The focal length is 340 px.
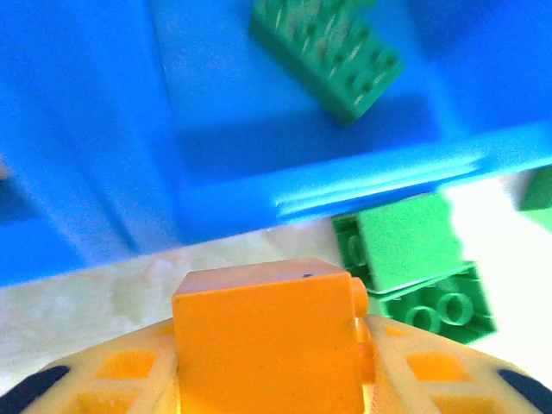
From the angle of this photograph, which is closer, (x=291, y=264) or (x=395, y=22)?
(x=291, y=264)

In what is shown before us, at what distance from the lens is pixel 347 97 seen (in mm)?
139

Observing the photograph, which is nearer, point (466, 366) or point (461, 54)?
point (466, 366)

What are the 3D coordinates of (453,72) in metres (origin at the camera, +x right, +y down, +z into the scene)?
(0.078, -0.059, 0.148)

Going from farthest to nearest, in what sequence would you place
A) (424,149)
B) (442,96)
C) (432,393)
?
(442,96) > (424,149) > (432,393)

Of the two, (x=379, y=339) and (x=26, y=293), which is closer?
(x=379, y=339)

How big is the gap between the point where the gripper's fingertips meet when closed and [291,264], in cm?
1.4

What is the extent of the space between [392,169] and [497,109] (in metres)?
0.06

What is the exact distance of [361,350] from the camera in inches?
3.21

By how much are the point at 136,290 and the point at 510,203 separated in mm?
186

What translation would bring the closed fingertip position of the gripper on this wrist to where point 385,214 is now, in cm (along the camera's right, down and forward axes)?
(4.1, -2.7, 3.3)

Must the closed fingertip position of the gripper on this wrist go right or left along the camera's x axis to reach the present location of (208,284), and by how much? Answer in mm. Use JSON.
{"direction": "left", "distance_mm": 17}

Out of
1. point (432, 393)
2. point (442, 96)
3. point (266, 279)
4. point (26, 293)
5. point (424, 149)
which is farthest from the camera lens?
point (442, 96)

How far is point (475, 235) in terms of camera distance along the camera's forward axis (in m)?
0.17

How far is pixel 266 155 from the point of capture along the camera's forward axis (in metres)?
0.15

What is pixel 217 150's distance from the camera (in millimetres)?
148

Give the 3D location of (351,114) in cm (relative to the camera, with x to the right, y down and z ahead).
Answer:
(3.2, -3.9, 14.3)

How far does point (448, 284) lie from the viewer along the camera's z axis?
0.465ft

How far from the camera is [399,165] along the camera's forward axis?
0.342 feet

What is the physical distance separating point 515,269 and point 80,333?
205 millimetres

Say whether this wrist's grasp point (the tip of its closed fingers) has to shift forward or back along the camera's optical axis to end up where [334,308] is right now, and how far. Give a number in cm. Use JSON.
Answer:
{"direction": "back", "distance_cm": 2.1}

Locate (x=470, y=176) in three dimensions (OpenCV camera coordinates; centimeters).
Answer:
(6.5, -1.0, 11.2)

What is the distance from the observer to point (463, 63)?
0.14 m

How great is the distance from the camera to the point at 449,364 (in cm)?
6.9

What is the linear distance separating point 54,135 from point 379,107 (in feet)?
0.46

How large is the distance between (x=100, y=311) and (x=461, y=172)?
0.15 metres

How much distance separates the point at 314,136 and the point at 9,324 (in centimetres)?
14.7
